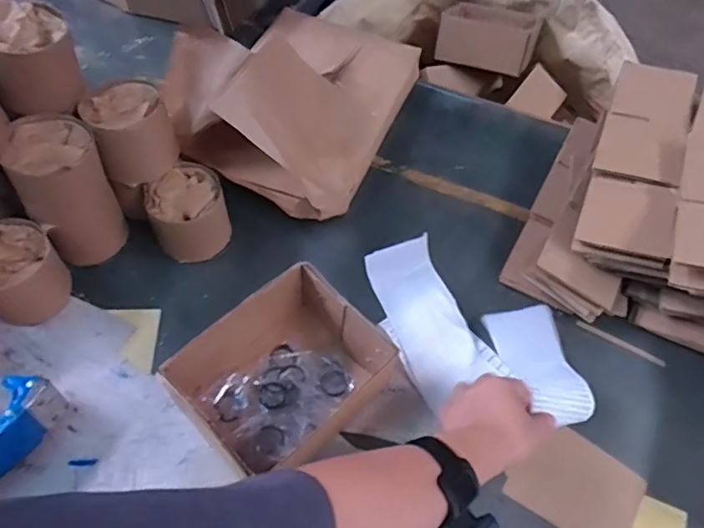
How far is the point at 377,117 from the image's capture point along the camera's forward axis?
2.623ft

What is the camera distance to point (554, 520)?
1.798 ft

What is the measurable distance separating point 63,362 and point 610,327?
0.63 m

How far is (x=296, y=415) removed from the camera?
1.969ft

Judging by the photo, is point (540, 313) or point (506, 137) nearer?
point (540, 313)

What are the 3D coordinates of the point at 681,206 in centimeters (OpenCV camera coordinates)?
(35.6, -6.2, 61.2)

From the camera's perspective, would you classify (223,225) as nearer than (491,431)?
No

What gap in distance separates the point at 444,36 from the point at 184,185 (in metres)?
0.72

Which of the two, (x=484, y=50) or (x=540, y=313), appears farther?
(x=484, y=50)

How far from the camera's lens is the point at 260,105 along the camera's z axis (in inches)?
24.93

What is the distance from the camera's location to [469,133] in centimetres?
84.5

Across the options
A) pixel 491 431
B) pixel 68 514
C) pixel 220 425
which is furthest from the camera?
pixel 220 425

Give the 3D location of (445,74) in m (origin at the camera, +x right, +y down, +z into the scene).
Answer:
(0.194, -0.393, 1.179)

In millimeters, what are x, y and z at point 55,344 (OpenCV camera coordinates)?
(-338, 92, 647)

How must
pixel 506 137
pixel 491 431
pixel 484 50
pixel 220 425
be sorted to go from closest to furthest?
pixel 491 431
pixel 220 425
pixel 506 137
pixel 484 50

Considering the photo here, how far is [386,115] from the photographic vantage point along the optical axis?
2.643 ft

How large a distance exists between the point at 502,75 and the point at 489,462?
0.94 m

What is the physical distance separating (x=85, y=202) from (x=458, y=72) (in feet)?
2.73

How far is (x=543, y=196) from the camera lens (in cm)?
74.6

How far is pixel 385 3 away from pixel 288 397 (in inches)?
33.65

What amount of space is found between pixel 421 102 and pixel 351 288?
34.7cm

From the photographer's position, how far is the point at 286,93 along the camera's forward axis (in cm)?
66.2

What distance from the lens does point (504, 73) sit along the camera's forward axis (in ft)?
3.81
